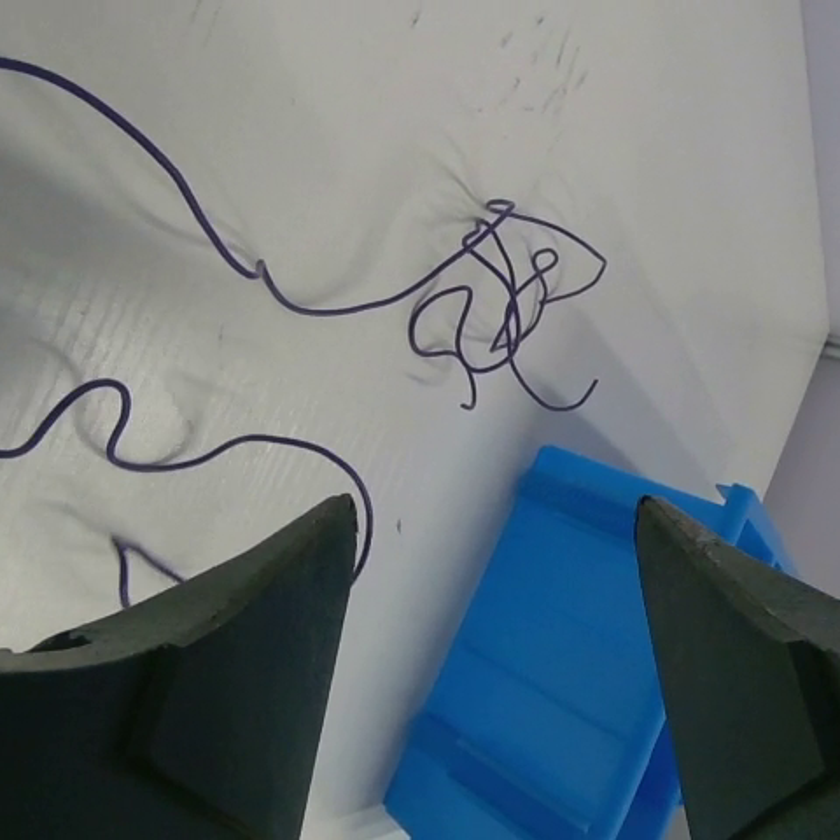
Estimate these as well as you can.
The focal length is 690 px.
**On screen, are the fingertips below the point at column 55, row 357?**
Yes.

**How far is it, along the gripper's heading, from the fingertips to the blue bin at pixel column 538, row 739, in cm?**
It's 1 centimeter.

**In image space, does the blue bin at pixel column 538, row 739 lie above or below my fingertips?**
The blue bin at pixel column 538, row 739 appears below the fingertips in the shot.

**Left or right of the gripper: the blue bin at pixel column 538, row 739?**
Confirmed: right.

